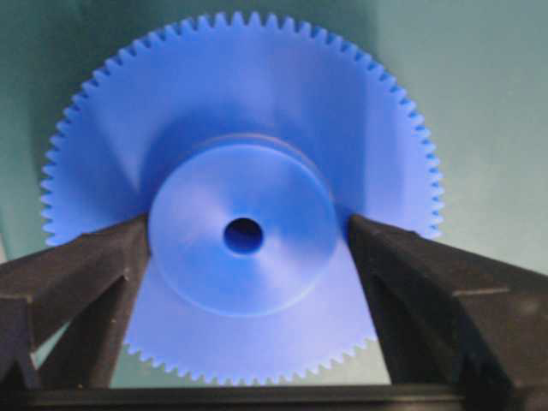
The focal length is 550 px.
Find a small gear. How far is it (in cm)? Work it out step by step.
Position in the image: (244, 235)
Edge pixels: (133, 42), (361, 346)
Apparent span = √((361 − 133)² + (346 − 42)²) = 380 px
Real span ≈ 12.3 cm
Distance from the camera = focal length × real span ÷ apparent span = 550 × 12.3 ÷ 380 = 17.8 cm
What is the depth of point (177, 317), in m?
0.181
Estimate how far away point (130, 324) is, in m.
0.183
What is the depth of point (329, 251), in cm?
16.6
